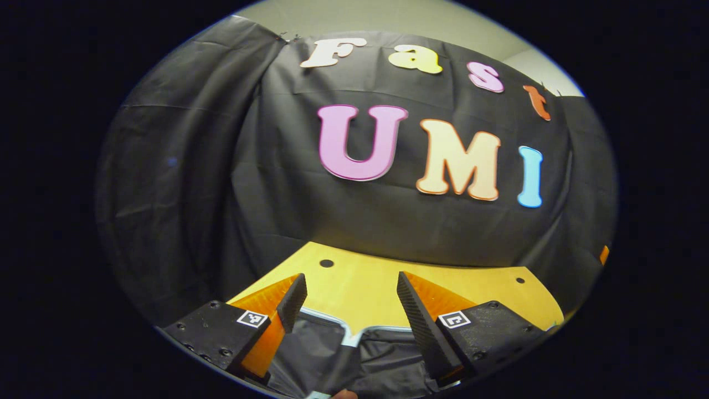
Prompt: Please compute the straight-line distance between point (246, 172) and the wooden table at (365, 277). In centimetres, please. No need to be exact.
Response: approx 68cm

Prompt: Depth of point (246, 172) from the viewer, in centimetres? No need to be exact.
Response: Depth: 67cm.

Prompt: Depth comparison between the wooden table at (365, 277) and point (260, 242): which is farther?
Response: The farther one is point (260, 242).

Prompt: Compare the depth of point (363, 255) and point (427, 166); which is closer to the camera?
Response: Going with point (427, 166).

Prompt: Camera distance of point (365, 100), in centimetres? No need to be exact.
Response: Its depth is about 54cm.

